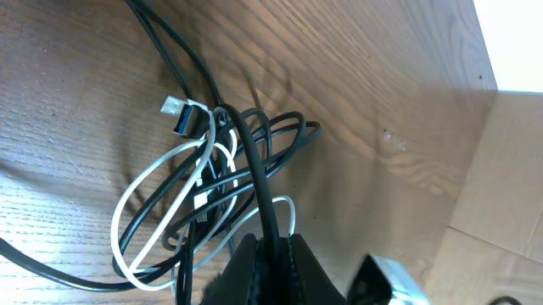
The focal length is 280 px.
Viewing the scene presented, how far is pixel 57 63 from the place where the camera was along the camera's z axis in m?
0.15

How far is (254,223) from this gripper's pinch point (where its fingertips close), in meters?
0.18

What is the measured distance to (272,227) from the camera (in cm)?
8.9

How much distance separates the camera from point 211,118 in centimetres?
20.1

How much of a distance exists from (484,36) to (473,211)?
0.46 m

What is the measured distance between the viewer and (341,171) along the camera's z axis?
35.2cm

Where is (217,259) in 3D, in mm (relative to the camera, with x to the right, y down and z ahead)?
(-52, 98, 253)

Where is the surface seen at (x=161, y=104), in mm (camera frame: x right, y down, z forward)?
(-77, -33, 188)

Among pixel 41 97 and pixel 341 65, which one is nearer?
pixel 41 97

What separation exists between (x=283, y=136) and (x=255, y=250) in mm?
195

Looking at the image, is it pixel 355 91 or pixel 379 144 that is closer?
pixel 355 91

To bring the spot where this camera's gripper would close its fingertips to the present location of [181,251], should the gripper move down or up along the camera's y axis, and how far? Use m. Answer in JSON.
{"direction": "down", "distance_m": 0.037}

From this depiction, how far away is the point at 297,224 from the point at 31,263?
235 mm

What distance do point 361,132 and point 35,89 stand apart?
1.067 ft

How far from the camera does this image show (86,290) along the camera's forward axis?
0.18 meters

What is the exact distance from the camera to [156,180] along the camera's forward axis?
0.652 feet

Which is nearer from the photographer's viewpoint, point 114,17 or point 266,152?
point 114,17

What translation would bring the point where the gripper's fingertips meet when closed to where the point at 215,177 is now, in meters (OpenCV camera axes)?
(-0.044, -0.015, 0.114)

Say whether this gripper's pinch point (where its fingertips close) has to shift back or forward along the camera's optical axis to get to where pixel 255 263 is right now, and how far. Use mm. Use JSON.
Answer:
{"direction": "back", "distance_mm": 17}

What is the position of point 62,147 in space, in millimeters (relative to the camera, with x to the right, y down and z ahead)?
(-122, -3, 158)

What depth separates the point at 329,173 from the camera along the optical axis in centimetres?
33.6

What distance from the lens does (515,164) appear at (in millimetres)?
717

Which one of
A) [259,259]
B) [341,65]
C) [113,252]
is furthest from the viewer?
[341,65]

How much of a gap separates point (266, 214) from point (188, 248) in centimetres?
12.9

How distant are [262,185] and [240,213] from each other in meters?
0.16

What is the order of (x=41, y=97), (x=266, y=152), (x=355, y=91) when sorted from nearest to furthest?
(x=41, y=97) → (x=266, y=152) → (x=355, y=91)

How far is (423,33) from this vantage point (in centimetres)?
40.7
